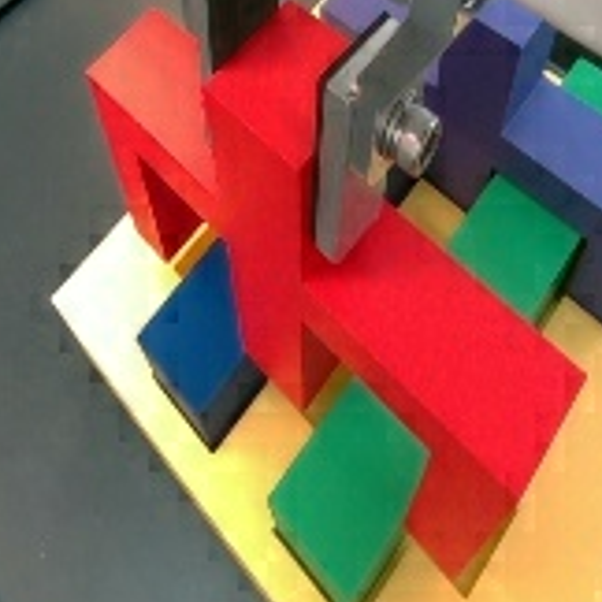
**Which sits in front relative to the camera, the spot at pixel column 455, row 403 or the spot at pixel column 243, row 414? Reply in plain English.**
It's the spot at pixel column 455, row 403.

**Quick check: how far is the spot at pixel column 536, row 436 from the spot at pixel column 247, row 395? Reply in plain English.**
About 12.1 centimeters, straight-line.

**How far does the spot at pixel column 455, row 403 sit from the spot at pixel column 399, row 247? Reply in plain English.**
Straight line: 3.6 centimeters.

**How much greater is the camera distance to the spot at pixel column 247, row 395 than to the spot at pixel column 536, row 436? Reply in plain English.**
About 9.3 centimeters.

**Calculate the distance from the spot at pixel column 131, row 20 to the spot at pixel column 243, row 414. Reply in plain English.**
roughly 27.1 centimeters

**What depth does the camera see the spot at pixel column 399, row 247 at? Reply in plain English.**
Looks like 16.1 centimeters.

